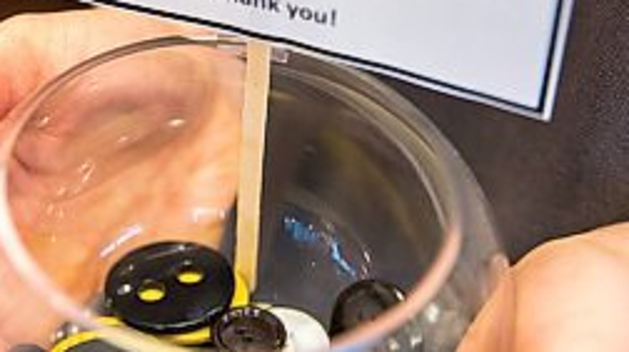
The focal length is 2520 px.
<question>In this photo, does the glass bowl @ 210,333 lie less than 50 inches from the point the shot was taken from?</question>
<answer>Yes.</answer>
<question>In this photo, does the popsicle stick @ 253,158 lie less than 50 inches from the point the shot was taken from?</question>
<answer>Yes.</answer>
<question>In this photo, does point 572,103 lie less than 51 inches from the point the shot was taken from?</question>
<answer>Yes.</answer>
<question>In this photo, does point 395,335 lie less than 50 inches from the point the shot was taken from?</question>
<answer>Yes.</answer>
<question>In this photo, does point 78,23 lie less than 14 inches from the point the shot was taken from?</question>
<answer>No.</answer>
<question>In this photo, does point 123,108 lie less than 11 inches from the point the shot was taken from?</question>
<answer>No.</answer>
